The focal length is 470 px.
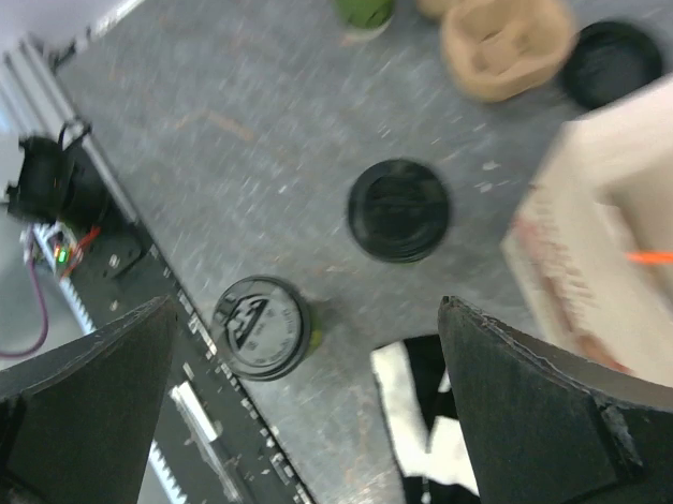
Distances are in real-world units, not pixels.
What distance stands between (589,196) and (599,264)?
0.040 metres

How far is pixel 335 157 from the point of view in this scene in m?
0.532

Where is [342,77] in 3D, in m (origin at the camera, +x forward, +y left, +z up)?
(0.551, -0.007, 0.207)

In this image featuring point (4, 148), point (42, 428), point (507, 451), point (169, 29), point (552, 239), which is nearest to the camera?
point (42, 428)

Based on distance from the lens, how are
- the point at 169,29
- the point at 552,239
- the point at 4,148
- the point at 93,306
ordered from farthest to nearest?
1. the point at 169,29
2. the point at 93,306
3. the point at 4,148
4. the point at 552,239

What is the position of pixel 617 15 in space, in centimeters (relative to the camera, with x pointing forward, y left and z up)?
(50.6, -29.8, 25.1)

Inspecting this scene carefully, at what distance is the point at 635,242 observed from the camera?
1.093 feet

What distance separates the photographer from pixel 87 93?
62.0 centimetres

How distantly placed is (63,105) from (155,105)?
0.470ft

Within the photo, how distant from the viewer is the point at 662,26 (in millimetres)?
495

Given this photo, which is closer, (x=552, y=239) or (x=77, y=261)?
(x=552, y=239)

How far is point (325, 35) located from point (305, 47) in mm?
29

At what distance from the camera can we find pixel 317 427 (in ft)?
1.548

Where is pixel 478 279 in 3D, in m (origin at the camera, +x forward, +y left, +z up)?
(0.475, -0.142, -0.028)

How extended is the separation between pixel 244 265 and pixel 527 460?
45.6 centimetres

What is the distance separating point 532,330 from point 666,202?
0.654ft

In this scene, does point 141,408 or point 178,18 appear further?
point 178,18

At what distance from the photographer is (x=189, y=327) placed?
519mm

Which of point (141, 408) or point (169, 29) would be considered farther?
point (169, 29)

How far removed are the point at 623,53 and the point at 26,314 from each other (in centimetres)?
73.8

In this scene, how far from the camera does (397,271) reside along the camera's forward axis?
0.491m

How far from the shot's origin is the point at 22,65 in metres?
0.651

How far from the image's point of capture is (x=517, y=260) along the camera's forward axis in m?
0.447
